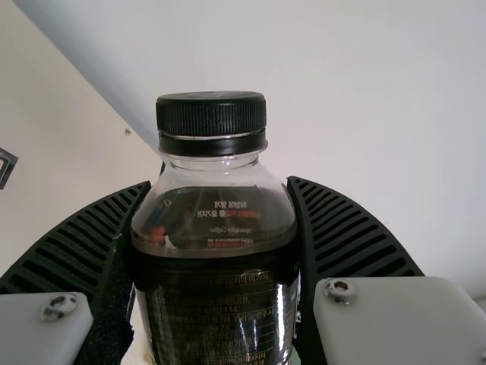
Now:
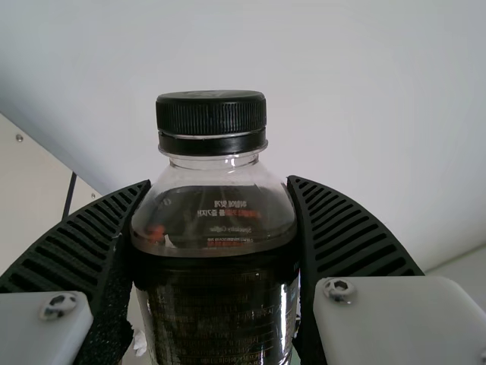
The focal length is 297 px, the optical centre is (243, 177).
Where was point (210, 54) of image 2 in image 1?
[304, 63]
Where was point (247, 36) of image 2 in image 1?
[343, 48]
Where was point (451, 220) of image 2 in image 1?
out of view
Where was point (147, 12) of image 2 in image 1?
[253, 26]
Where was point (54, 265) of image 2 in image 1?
on the gripper
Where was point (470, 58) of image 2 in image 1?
out of view
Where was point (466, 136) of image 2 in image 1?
out of view
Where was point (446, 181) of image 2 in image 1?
out of view
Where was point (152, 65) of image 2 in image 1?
[249, 72]
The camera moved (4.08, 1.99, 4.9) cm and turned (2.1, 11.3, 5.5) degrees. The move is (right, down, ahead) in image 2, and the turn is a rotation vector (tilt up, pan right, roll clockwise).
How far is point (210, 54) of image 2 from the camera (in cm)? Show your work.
In image 1: (304, 63)
Lens distortion: small
Without the rotation = (304, 63) rotated by (-2.1, -11.3, -5.5) degrees = (234, 75)
Parallax in x = 234 − 210 = 24 px
Pixels from centre = 234 − 243 = -9 px
Depth = (focal length × move right − pixels from centre × move ahead) / parallax = (297 × 4.08 − (-9) × 4.9) / 24 = (1211.76 − (-44.1)) / 24 = 1255.86 / 24 = 52.3 cm
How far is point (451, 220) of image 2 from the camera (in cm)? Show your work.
In image 1: out of view, so can't triangulate
Depth ≈ 103.0 cm
